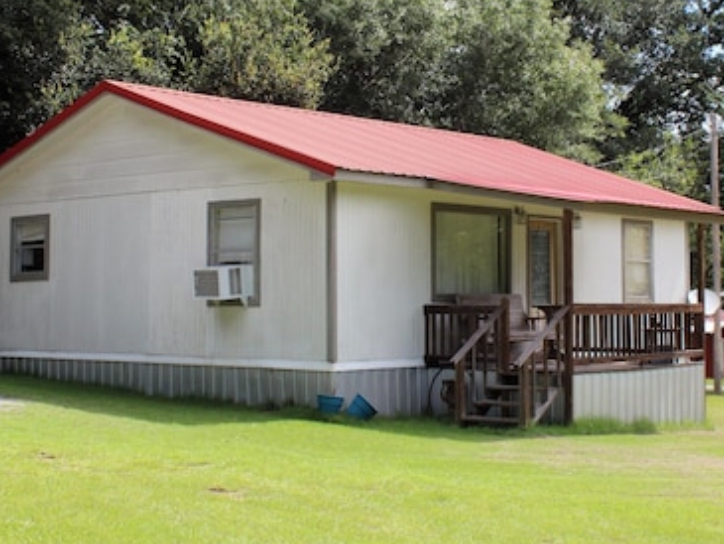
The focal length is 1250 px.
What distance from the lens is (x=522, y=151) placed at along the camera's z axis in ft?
73.0

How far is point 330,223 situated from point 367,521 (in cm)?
683

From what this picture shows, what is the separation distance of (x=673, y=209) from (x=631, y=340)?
2582 mm

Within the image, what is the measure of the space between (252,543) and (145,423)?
5.88 meters

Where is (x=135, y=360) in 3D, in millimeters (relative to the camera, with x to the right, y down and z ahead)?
(-2958, 1152, 16558)

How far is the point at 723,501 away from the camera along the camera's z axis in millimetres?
9371

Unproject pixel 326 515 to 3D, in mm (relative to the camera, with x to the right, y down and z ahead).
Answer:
(-221, 1516, 7913)

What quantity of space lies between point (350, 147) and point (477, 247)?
7.23 ft

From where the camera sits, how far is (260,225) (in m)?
15.1

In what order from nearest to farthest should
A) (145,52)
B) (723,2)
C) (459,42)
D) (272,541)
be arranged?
(272,541), (145,52), (459,42), (723,2)

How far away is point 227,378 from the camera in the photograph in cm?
1552

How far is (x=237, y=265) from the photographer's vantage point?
15315mm

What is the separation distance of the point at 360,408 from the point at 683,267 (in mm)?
8037

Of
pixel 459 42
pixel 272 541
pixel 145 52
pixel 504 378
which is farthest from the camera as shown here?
pixel 459 42

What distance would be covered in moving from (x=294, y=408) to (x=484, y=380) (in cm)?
230

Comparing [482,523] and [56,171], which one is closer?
[482,523]

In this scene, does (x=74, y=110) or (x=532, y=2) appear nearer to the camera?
(x=74, y=110)

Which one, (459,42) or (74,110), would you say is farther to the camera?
(459,42)

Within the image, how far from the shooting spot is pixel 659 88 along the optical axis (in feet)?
127

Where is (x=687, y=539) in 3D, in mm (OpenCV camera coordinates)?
(2023, 1657, 7822)

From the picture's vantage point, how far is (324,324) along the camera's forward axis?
1447 centimetres

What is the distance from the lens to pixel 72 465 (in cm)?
934

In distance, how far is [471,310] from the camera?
50.1 ft
